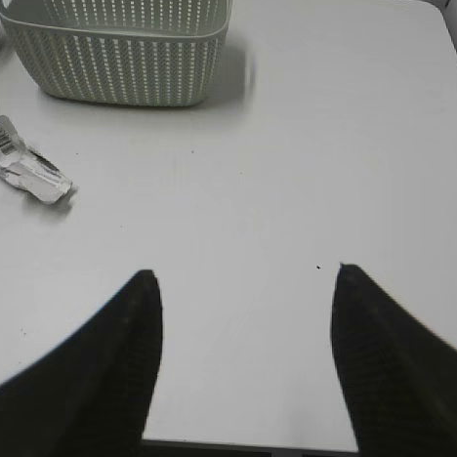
**Question:** From the gripper's point of view, is the basket located at (117, 43) more than 0.04m off center from its aim line?
**Answer:** Yes

**Question:** If the robot picked up the basket located at (117, 43) and carried it over to the waste paper located at (31, 169), would it move up or down in the image?
**Answer:** Down

**Question:** Pretend the robot grabs the waste paper located at (31, 169) and brings it to the basket located at (117, 43). Does the gripper carry it left or right in the frame?
**Answer:** Right

